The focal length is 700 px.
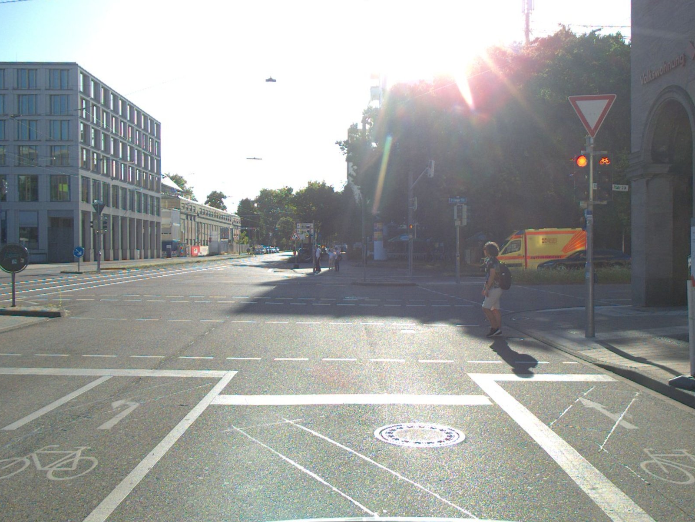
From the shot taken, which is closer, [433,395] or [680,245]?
[433,395]

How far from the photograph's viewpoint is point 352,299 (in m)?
22.7

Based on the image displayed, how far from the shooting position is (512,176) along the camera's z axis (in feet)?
149

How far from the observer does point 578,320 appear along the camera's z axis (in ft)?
50.0

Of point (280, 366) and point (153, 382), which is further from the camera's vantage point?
point (280, 366)

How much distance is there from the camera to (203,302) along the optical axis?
20561 millimetres

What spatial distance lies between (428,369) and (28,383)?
502 cm

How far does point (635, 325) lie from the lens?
539 inches

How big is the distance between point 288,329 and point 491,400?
7217 mm

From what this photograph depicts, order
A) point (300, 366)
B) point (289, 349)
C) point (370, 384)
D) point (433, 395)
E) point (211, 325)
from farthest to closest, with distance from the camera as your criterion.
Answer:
point (211, 325) > point (289, 349) > point (300, 366) > point (370, 384) > point (433, 395)

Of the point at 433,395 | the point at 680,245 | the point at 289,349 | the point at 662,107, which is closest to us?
the point at 433,395

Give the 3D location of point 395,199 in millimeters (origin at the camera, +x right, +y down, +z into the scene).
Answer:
(3534, -4390, 51998)

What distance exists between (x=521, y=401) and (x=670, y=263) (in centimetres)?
1200

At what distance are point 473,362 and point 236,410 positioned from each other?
425 cm

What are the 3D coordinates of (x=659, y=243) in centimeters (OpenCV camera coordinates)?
(788, -43, 1754)

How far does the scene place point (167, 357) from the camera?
10.4 m

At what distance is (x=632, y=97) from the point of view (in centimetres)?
1821

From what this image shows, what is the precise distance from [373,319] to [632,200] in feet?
25.0

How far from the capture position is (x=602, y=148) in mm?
46027

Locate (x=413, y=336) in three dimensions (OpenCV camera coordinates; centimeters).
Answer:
(127, 137, 1339)

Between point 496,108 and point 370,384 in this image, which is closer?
point 370,384

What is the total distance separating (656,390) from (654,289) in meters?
10.5

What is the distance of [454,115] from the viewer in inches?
1955
